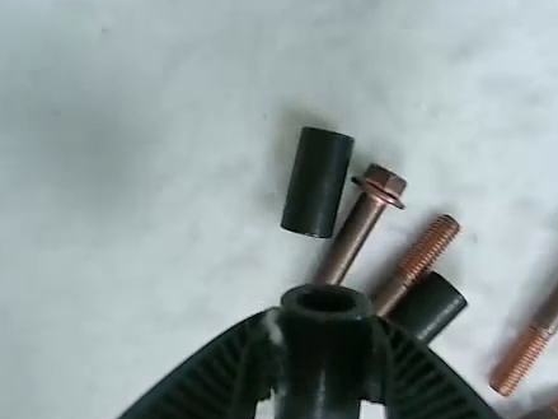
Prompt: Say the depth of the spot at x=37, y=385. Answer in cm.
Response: 19.0

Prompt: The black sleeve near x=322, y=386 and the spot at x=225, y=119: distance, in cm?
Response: 10.2

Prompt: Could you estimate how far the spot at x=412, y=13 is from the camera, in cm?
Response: 19.0

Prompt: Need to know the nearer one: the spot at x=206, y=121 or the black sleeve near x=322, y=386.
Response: black sleeve near x=322, y=386

